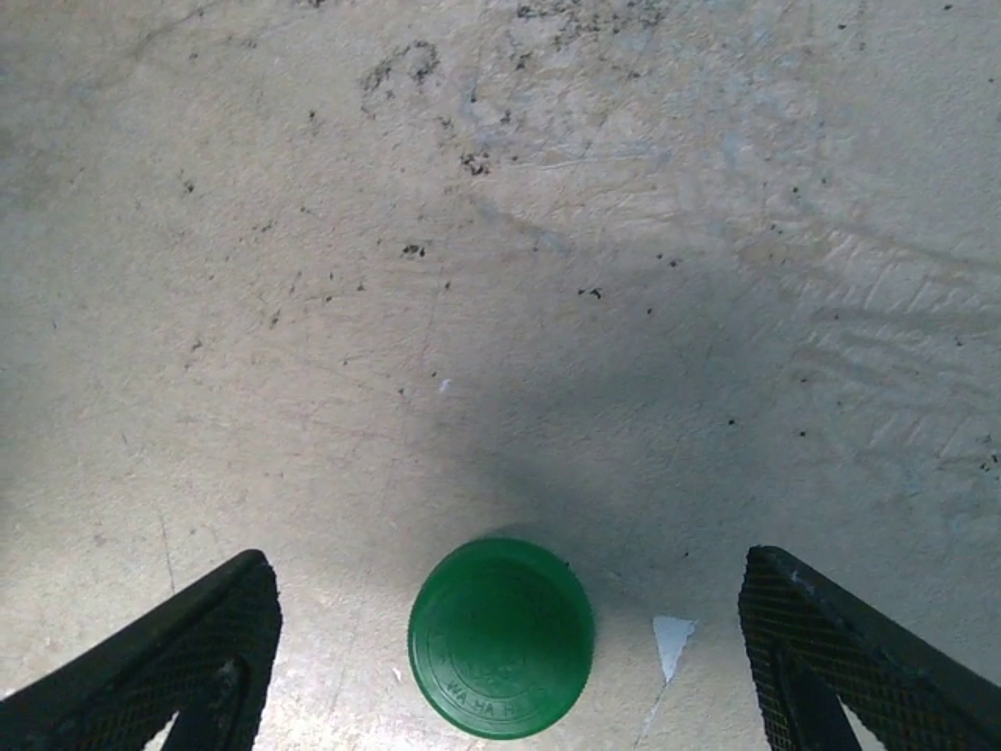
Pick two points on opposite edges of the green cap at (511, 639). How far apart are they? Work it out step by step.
Physical span ≈ 3.8 cm
Opposite edges: (409, 639), (593, 639)
Span in the image = 593 − 409 = 184 px
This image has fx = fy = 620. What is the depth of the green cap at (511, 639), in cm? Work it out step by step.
Depth = focal length × physical span ÷ span in the image = 620 × 3.8 ÷ 184 = 12.8 cm
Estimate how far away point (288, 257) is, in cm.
15.2
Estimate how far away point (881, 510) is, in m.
0.134
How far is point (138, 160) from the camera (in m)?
0.158
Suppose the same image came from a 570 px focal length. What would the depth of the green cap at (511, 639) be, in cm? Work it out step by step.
Depth = focal length × physical span ÷ span in the image = 570 × 3.8 ÷ 184 = 11.8 cm
